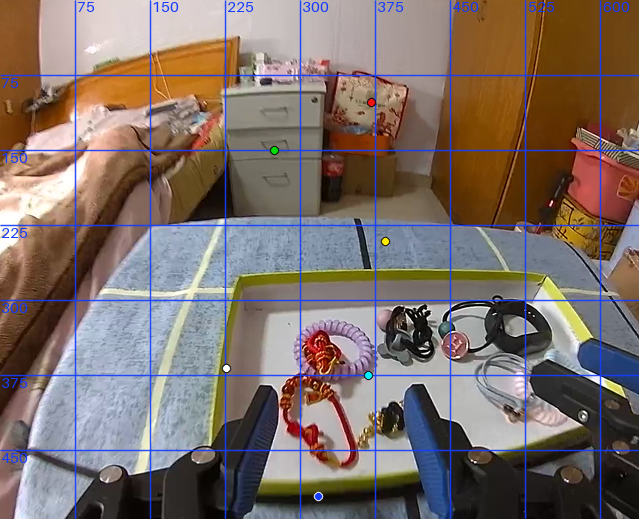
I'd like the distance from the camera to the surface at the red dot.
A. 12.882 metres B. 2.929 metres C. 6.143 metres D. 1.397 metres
D
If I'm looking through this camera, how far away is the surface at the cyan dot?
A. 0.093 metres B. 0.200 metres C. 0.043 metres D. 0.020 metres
B
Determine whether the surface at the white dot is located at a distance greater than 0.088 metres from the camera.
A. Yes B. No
A
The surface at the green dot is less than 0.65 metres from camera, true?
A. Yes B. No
B
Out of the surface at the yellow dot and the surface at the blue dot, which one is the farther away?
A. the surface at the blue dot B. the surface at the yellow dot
B
